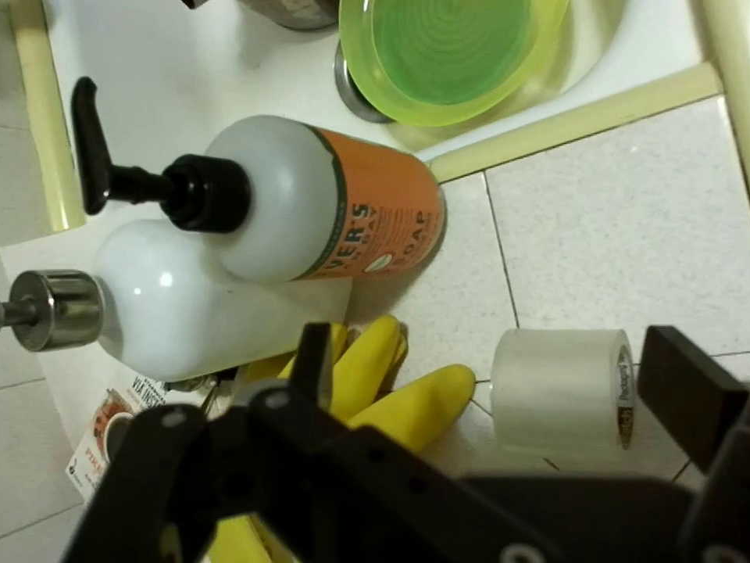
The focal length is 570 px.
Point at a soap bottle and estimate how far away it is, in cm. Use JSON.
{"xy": [314, 204], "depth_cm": 21.3}
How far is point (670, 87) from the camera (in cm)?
25.1
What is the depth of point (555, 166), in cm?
27.7
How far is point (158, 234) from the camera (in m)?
0.246
